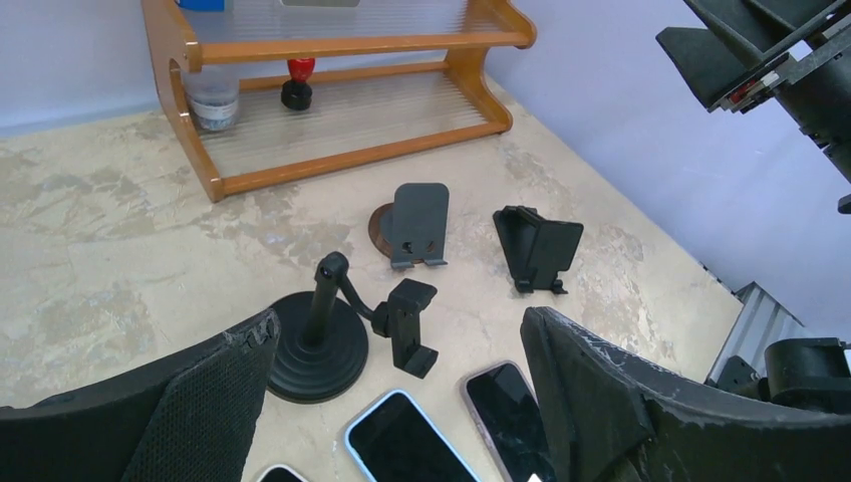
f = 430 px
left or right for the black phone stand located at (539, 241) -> right
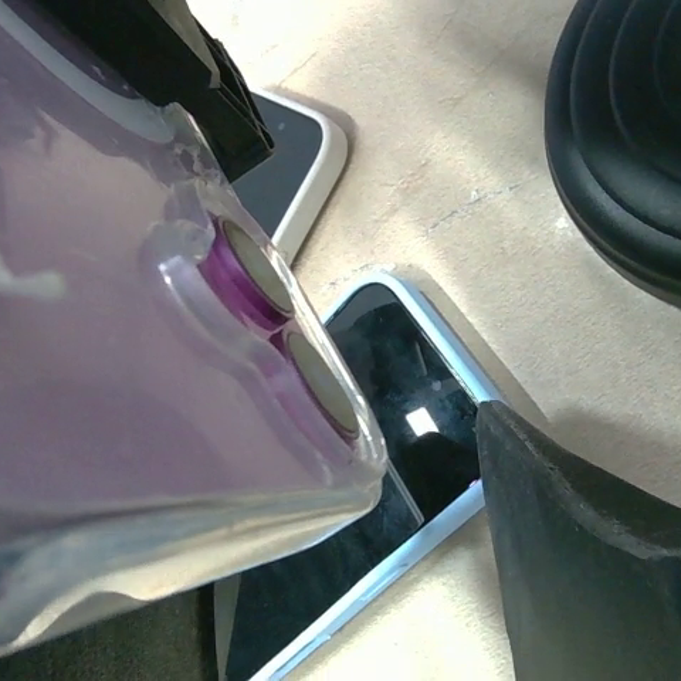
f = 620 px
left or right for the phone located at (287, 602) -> left
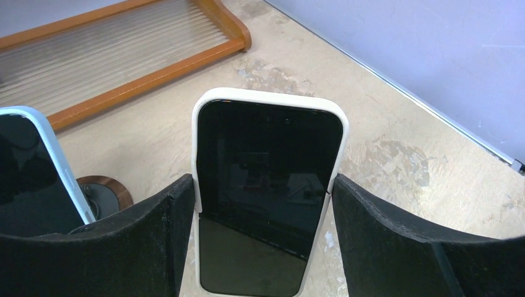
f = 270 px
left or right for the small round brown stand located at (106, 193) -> left
